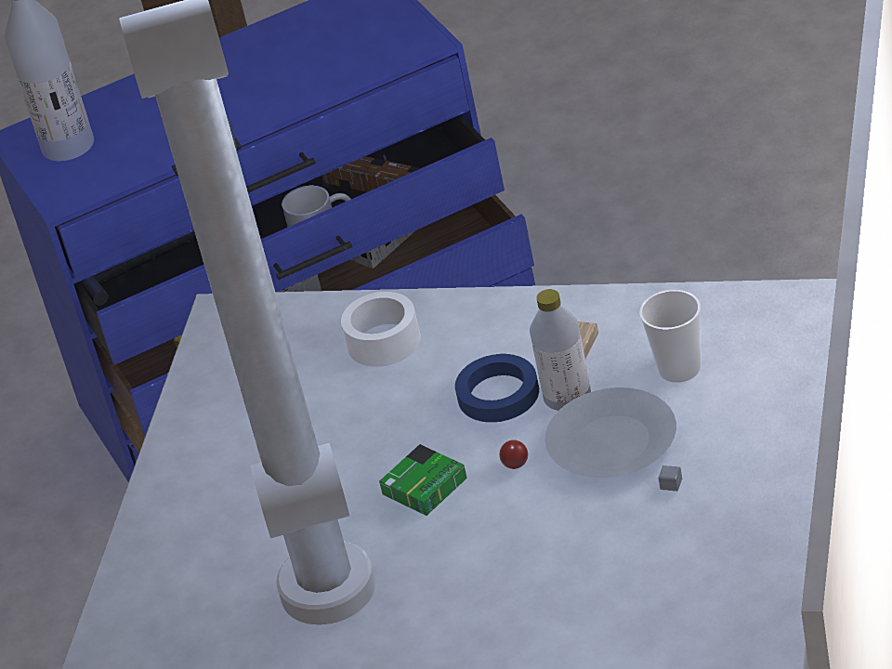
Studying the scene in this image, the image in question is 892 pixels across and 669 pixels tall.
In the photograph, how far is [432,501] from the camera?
3.659 meters

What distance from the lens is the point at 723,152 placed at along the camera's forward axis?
5.357 m

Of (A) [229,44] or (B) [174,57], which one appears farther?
(A) [229,44]

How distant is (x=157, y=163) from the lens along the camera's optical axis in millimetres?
4594

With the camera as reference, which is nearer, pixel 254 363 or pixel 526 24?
pixel 254 363

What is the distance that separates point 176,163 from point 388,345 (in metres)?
0.722

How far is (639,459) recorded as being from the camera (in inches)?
144.05

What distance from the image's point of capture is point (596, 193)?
532.9cm

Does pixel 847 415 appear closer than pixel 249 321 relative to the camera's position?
Yes

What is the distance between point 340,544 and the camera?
11.541 ft

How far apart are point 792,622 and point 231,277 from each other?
786 mm

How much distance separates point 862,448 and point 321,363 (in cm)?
110.3

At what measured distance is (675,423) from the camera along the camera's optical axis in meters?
3.683

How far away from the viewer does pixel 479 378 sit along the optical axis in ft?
12.590

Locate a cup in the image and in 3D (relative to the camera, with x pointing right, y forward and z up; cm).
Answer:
(674, 333), at (29.6, 370.3, 0.2)

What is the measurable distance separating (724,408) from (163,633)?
780 mm

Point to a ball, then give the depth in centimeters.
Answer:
(513,454), 367.4 centimeters

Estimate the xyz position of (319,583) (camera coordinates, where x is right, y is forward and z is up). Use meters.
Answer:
(-0.157, 3.528, -0.308)

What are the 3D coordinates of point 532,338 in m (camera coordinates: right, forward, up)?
(0.113, 3.710, -0.005)
